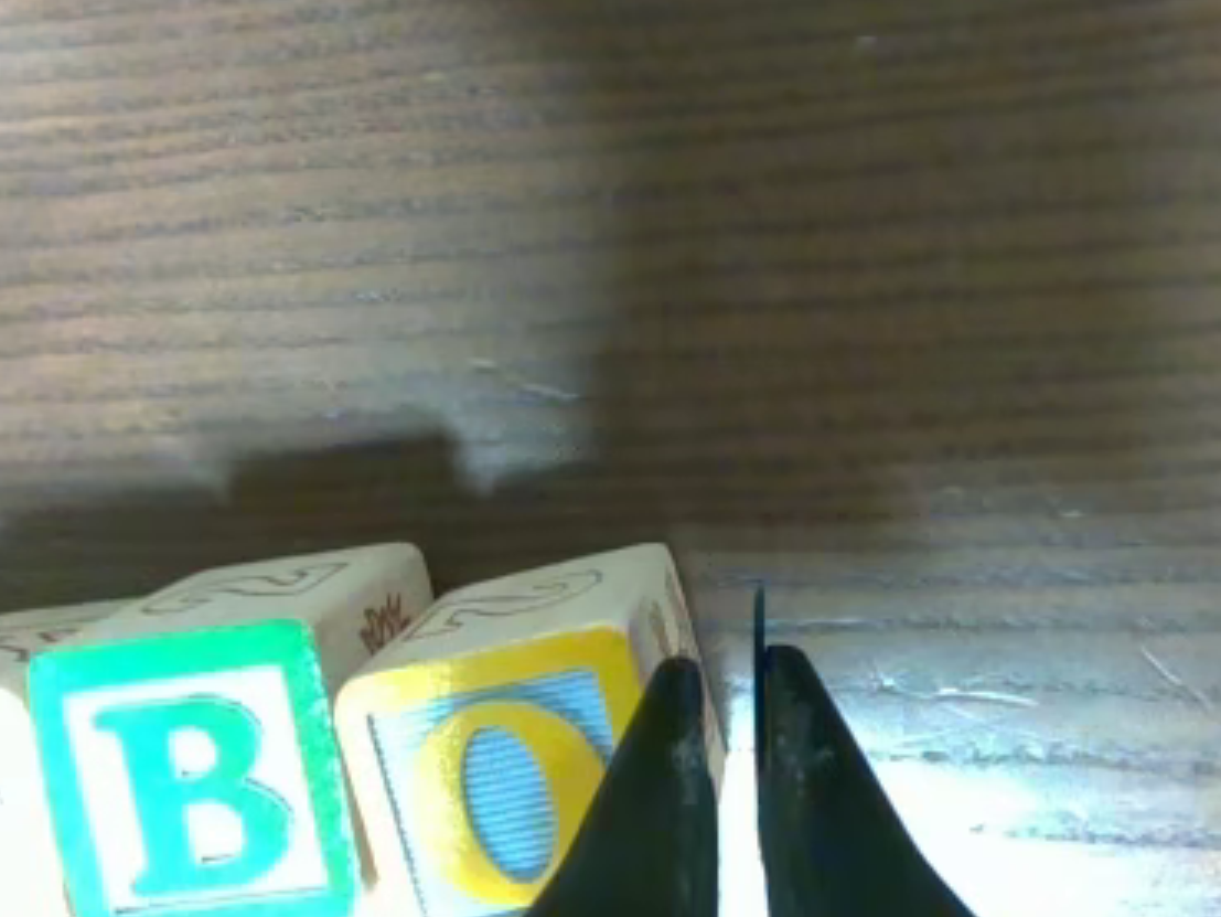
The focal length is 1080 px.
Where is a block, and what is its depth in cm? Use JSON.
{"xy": [488, 710], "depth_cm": 9.8}
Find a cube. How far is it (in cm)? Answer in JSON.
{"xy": [193, 769], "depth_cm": 10.2}
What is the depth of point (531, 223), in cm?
12.5
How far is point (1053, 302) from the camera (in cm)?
12.1
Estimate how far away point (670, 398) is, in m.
0.125
